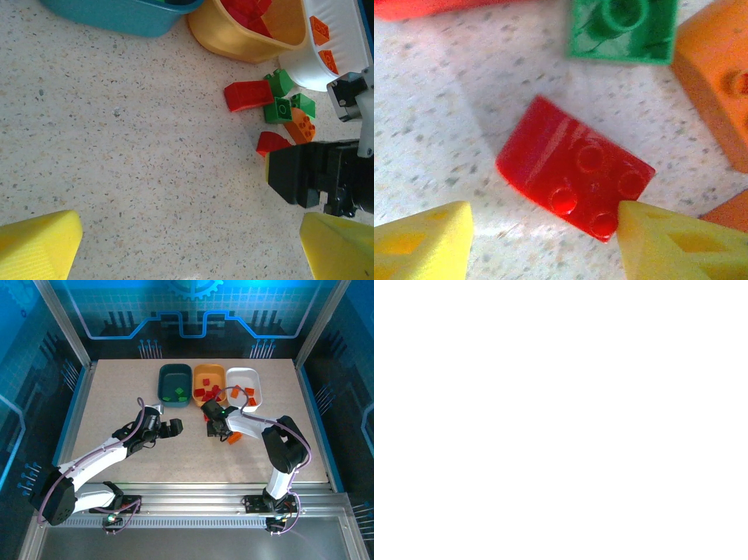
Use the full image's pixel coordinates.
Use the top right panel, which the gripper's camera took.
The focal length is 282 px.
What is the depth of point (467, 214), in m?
0.088
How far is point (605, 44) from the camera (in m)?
0.103
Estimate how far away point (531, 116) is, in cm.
10.0
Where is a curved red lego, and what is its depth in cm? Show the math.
Position in the image: (574, 165)
Edges: (546, 210), (596, 132)
Size in the image = sqrt((596 - 546)^2 + (210 - 132)^2) = 93 px
Real size ≈ 3.1 cm
Depth = focal length * real size / size in the image = 282 * 3.1 / 93 = 9.4 cm
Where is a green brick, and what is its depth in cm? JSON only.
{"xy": [624, 7], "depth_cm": 9.1}
